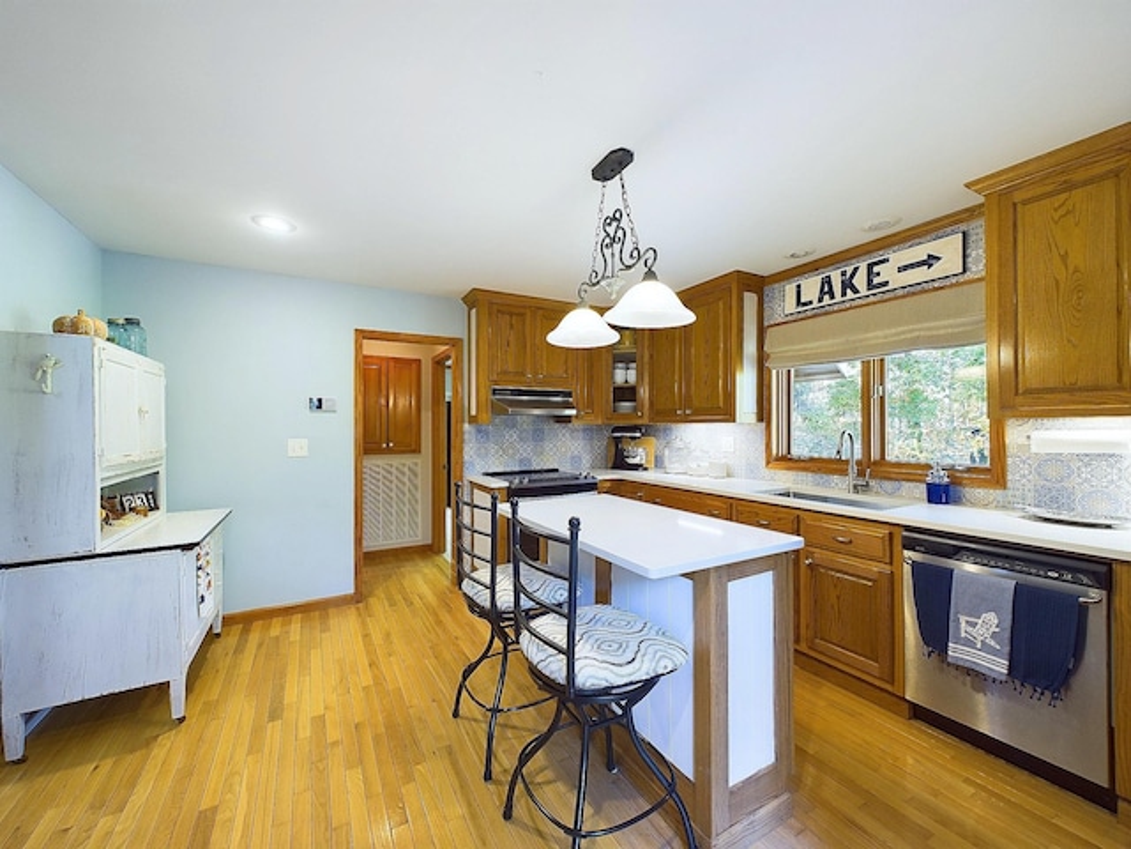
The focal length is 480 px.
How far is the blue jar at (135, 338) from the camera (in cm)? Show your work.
Edges: (134, 316), (134, 352)
Actual span ≈ 19.2 cm
Apparent span = 352 - 316 = 36 px
Depth = focal length · actual span / apparent span = 480 · 19.2 / 36 = 256.0 cm
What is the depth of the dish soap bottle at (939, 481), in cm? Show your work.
Edges: (938, 462), (938, 504)
Actual span ≈ 21.5 cm
Apparent span = 504 - 462 = 42 px
Depth = focal length · actual span / apparent span = 480 · 21.5 / 42 = 245.7 cm
